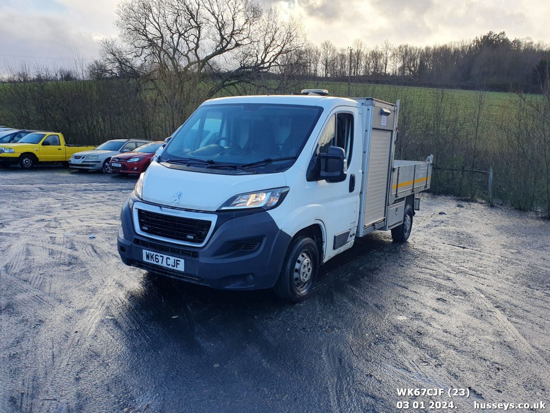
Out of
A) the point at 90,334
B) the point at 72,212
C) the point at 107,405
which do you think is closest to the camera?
the point at 107,405

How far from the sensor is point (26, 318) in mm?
4332

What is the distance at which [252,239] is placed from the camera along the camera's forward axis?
4242mm

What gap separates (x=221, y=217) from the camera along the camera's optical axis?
13.8 ft

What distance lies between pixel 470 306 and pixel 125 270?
453 centimetres

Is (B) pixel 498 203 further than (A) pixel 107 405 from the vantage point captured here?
Yes

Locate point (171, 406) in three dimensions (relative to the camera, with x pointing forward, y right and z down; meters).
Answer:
(3.07, -0.75, 1.44)

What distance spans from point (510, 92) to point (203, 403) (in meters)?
16.9

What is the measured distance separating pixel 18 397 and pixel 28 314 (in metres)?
1.54

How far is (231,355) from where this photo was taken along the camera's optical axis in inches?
150

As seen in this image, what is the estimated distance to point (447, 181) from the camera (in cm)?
1677

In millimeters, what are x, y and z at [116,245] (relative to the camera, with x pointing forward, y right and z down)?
(7008, -2605, 639)

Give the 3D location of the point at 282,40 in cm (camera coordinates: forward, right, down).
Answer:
(3186, 59, -1238)

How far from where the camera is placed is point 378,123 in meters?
6.35

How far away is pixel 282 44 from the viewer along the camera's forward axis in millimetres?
31812

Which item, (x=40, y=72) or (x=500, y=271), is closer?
(x=500, y=271)

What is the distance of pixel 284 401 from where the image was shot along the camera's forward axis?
320cm

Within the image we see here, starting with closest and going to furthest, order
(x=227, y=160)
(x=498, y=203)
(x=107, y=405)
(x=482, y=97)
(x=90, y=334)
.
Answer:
(x=107, y=405)
(x=90, y=334)
(x=227, y=160)
(x=498, y=203)
(x=482, y=97)

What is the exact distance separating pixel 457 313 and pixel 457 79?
2116cm

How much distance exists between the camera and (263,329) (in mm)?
4348

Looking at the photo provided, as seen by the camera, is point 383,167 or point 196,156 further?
point 383,167

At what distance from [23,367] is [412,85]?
22889 millimetres

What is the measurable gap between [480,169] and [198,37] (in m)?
24.4
